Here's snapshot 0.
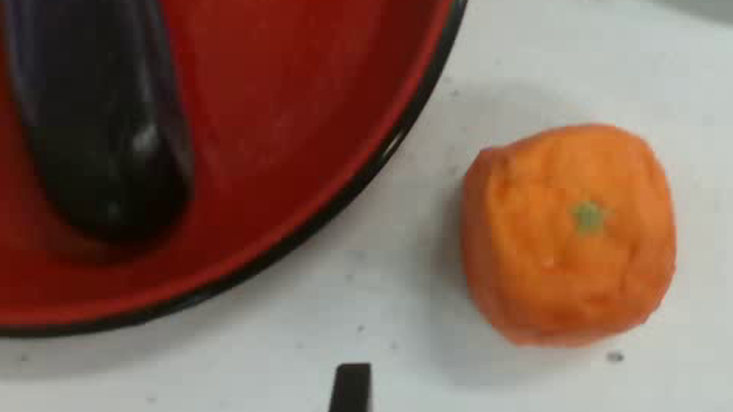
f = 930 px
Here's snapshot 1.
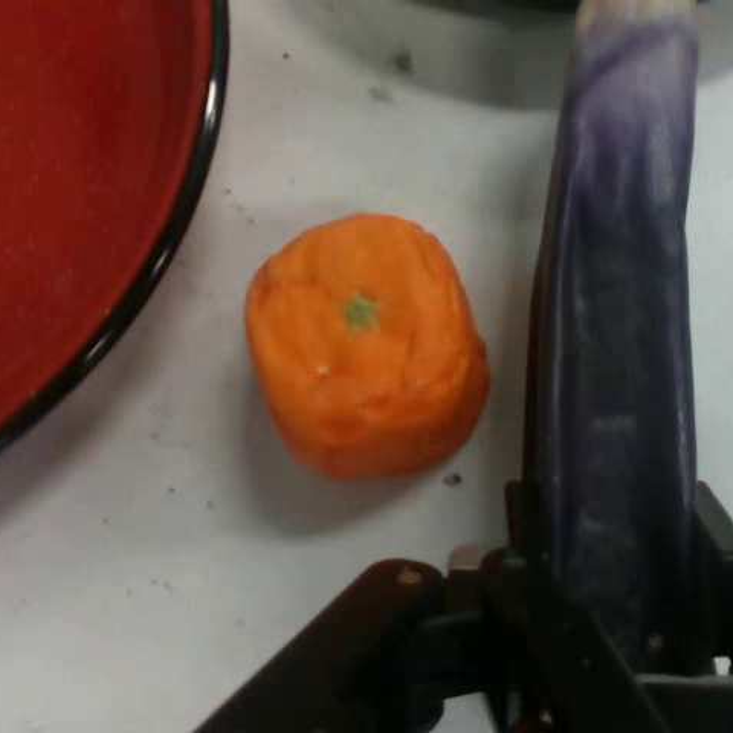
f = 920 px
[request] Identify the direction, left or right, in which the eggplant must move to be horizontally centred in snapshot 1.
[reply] left
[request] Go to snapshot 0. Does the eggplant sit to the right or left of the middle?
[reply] left
